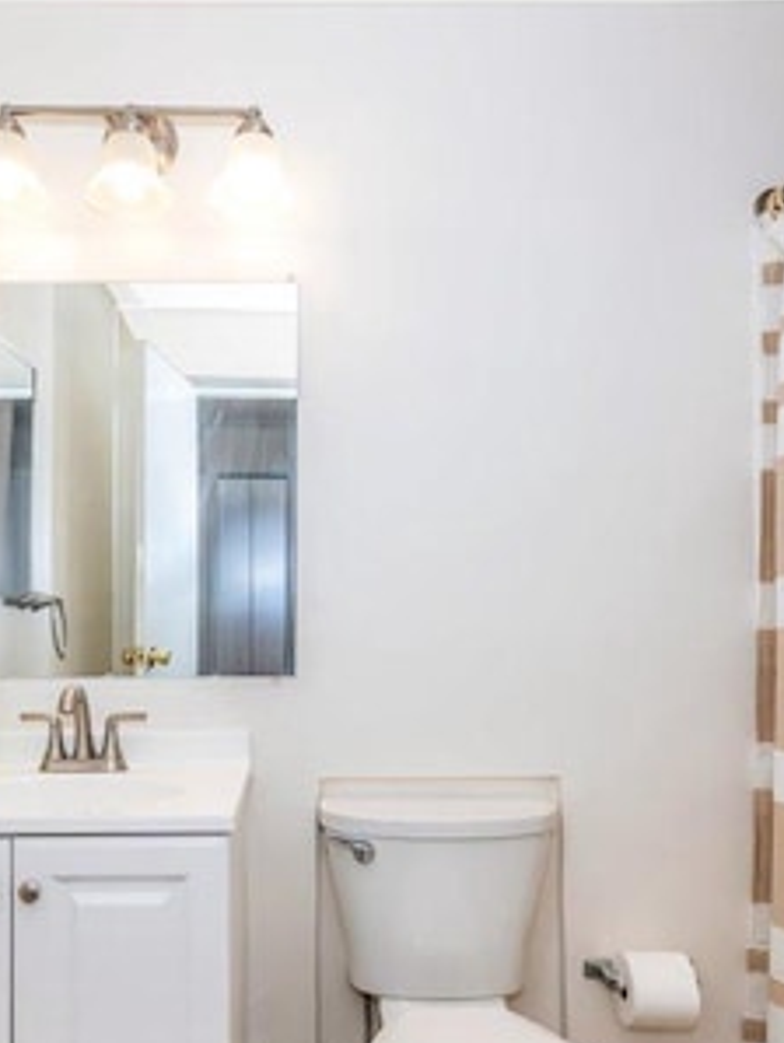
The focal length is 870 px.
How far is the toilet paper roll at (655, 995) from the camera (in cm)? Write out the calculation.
Edges: (618, 1003), (703, 1002)
Actual size ≈ 16.1 cm
Size in the image = √((703 - 618)² + (1003 - 1002)²) = 85 px
Distance from the camera = focal length × actual size / size in the image = 870 × 16.1 / 85 = 164.8 cm
